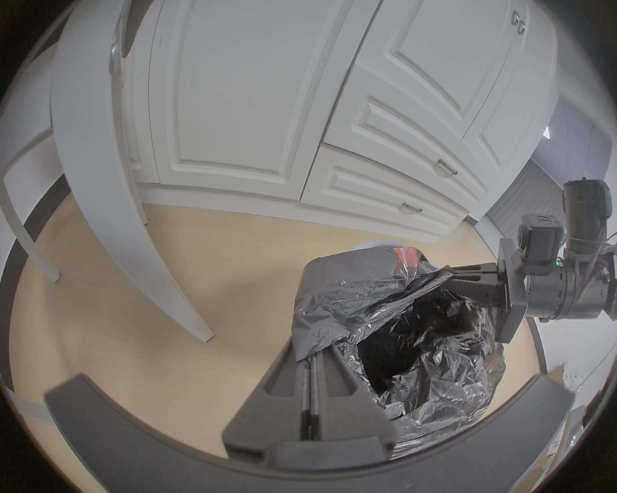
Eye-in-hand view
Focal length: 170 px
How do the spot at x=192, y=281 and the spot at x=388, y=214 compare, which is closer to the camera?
The spot at x=192, y=281.
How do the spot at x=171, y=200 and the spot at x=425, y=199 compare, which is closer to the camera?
The spot at x=171, y=200.
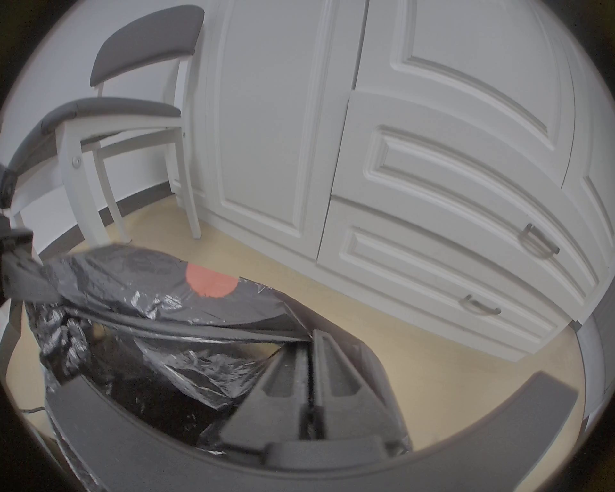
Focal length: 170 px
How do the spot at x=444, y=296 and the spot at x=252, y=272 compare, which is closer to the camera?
The spot at x=444, y=296.
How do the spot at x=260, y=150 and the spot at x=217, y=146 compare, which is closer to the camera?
The spot at x=260, y=150.
